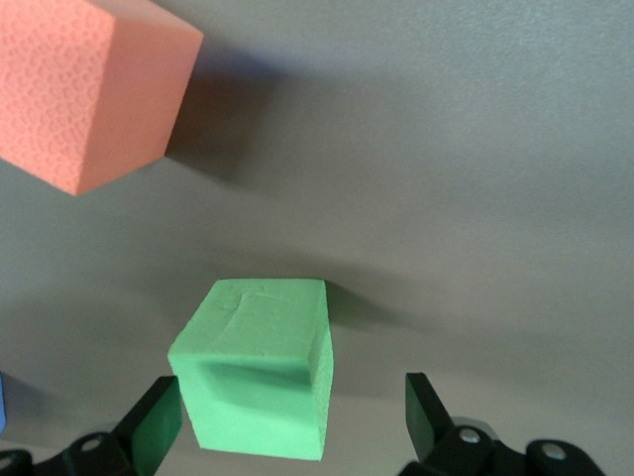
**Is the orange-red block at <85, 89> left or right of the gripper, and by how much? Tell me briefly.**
Taken left-right from the claw, the orange-red block at <85, 89> is located 5.8 cm left.

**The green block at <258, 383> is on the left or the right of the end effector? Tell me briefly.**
Measured against the claw, the green block at <258, 383> lies left.

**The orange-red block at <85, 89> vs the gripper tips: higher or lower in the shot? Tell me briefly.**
In the shot, the orange-red block at <85, 89> appears higher than the gripper tips.

